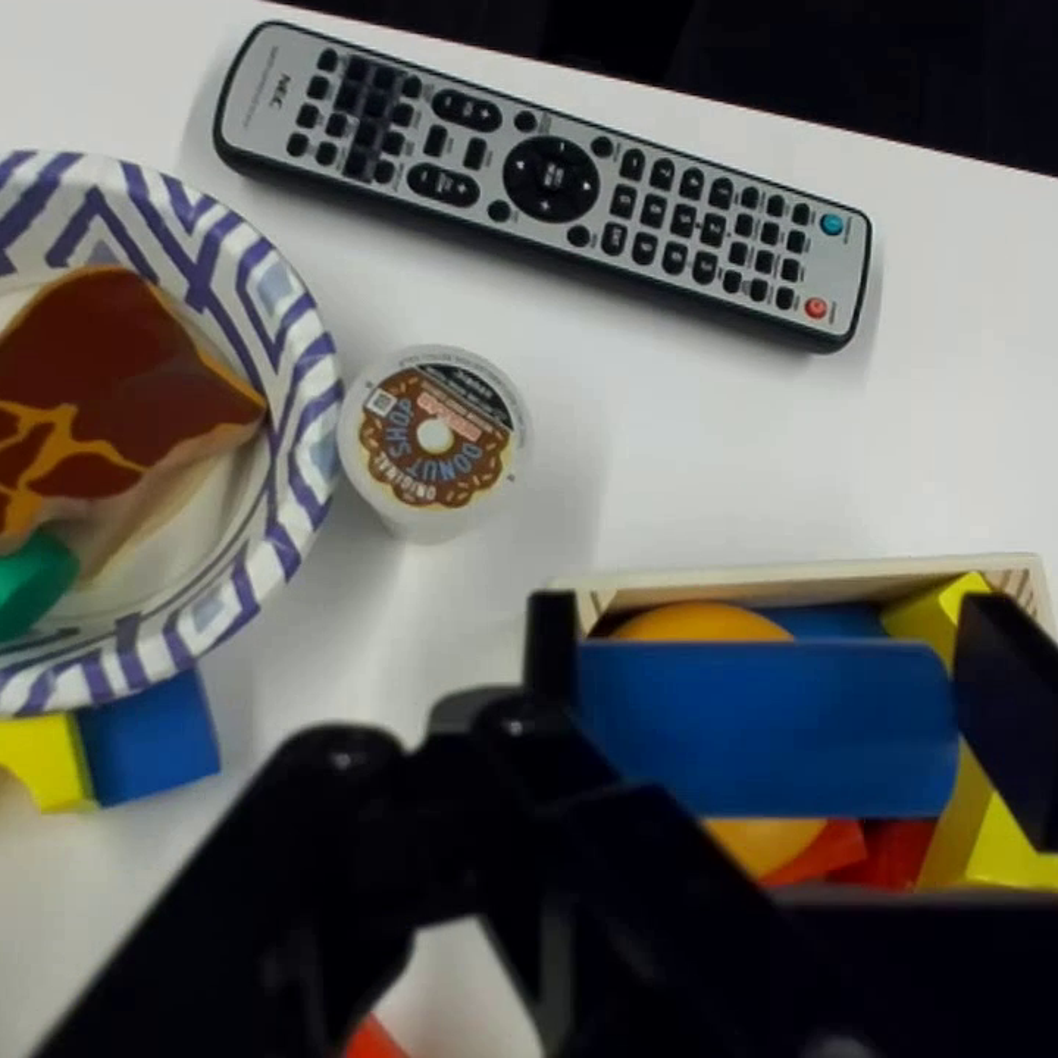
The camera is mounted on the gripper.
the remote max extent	209 mm.
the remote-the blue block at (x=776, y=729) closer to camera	The blue block.
